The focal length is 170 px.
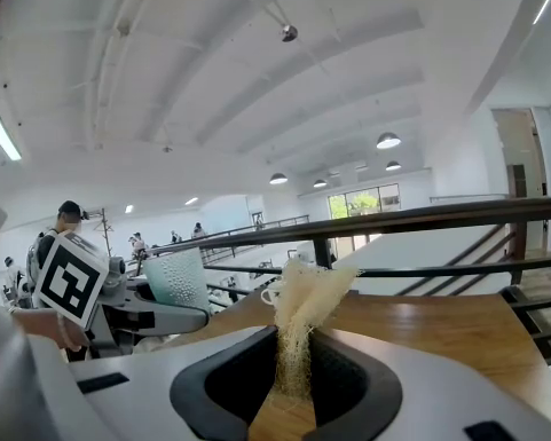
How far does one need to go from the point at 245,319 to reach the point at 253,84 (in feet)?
12.435

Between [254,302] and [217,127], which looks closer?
[254,302]

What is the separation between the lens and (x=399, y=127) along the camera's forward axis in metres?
3.779

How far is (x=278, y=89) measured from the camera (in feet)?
10.225

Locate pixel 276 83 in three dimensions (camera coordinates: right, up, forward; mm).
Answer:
(-25, 2657, 2946)

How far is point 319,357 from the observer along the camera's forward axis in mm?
72

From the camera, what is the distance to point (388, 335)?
32.7 centimetres

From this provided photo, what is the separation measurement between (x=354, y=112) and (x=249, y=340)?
4.883 metres

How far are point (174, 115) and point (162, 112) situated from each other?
0.281 meters

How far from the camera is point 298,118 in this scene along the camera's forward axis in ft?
13.017

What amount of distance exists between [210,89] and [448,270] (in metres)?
4.052

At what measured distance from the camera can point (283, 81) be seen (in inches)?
115.16

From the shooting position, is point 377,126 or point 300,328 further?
point 377,126

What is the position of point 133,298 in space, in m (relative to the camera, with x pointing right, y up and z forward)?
(-0.158, -0.080, 0.152)

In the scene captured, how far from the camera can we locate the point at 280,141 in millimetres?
4766

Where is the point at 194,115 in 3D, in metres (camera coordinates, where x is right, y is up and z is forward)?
(-1.742, 2.262, 3.330)

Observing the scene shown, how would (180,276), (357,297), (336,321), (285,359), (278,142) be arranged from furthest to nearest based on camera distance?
(278,142) → (357,297) → (336,321) → (180,276) → (285,359)

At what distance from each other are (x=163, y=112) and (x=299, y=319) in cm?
426.3

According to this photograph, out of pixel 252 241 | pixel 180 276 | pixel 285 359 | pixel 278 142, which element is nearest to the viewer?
pixel 285 359

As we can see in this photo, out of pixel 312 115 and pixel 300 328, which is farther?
pixel 312 115

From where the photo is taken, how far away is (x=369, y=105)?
11.150ft

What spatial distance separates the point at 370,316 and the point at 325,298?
0.480m

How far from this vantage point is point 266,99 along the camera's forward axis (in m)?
3.311
